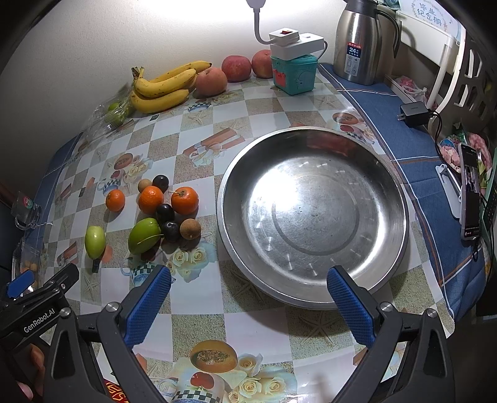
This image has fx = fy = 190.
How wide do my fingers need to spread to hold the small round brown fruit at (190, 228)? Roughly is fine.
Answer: 3 centimetres
